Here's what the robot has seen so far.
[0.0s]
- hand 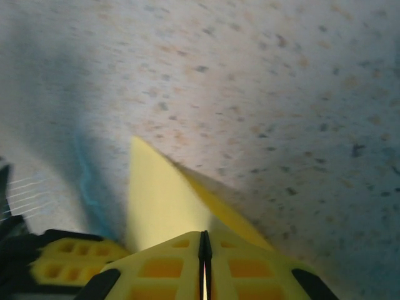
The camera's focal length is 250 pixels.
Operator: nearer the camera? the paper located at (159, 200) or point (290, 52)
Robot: point (290, 52)
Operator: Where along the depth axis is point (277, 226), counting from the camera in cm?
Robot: 8.5
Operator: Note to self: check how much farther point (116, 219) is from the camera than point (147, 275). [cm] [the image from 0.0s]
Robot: 10.9
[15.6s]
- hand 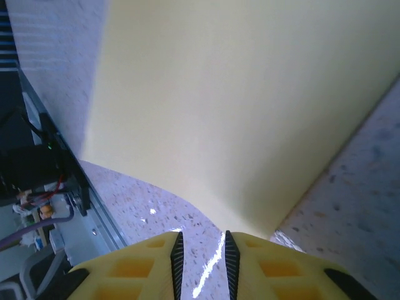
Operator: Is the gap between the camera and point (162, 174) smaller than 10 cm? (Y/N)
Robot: N
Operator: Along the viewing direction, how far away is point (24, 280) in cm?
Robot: 129.3
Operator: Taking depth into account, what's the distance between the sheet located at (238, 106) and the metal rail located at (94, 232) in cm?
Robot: 32.0
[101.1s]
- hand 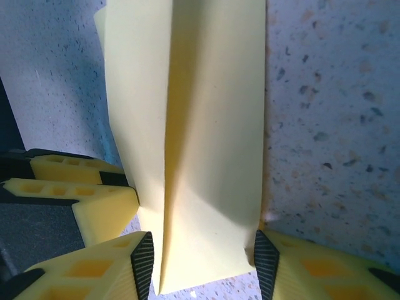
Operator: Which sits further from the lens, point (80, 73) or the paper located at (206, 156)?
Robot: point (80, 73)
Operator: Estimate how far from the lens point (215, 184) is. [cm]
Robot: 9.9
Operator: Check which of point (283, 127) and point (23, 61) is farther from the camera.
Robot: point (23, 61)
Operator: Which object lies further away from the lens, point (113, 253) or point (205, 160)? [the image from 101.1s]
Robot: point (205, 160)
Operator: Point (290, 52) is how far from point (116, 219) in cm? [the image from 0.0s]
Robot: 15.8
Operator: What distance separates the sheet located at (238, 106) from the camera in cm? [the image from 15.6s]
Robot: 9.5
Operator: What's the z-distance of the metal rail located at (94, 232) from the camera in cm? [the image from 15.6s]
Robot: 33.9
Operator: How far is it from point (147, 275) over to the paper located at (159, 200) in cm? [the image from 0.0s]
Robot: 6.5
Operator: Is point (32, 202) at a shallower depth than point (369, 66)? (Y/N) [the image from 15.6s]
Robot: N
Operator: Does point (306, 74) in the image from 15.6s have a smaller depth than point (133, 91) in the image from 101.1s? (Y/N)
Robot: Y
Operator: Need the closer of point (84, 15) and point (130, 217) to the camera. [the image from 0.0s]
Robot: point (84, 15)
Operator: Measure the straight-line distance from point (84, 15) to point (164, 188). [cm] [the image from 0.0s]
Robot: 10.8
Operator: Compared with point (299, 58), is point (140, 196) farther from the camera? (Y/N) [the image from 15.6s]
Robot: Y
